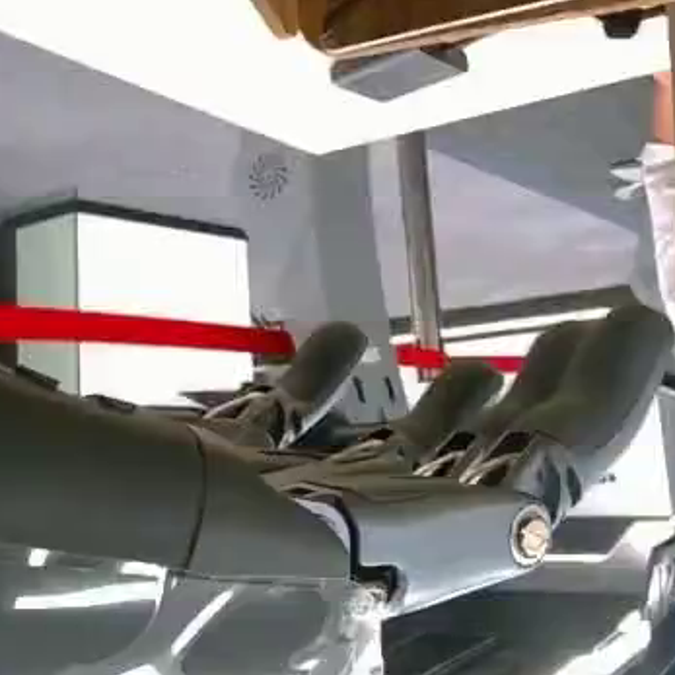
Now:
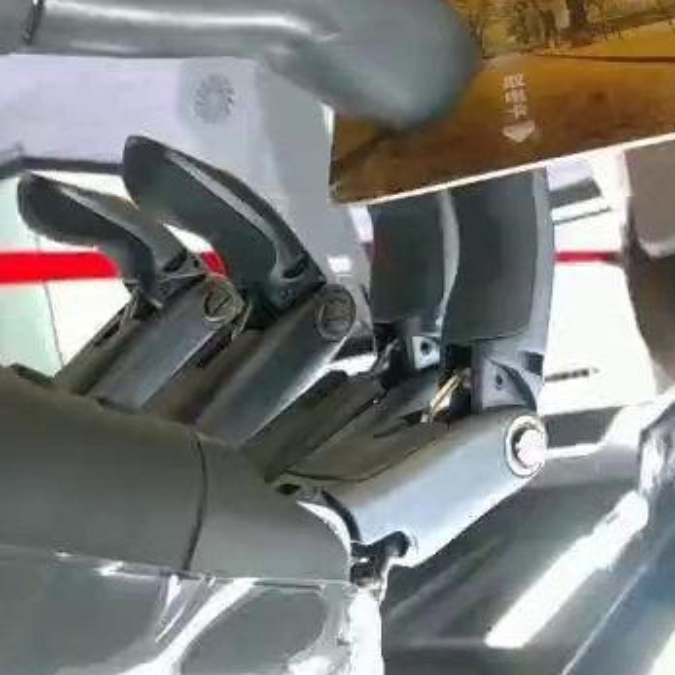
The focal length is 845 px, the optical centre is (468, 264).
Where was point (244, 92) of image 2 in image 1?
[297, 173]
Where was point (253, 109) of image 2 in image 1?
[305, 197]
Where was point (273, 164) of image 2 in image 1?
[315, 246]
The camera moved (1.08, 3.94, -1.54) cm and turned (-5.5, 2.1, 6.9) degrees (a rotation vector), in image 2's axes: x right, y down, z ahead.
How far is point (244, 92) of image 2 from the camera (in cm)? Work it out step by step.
Match in image 1: (297, 173)
Lens distortion: small
Corrected for the turn = (297, 173) rotated by (5.5, -2.1, -6.9) degrees = (247, 113)
Shift in y = 113 - 92 = 21 px
Pixels from centre = 113 - 264 = -151 px
Depth = (focal length × move down - pixels from centre × move ahead) / shift = (845 × 3.94 - (-151) × (-1.54)) / 21 = (3329.3 - 232.54) / 21 = 3096.76 / 21 = 147.5 cm
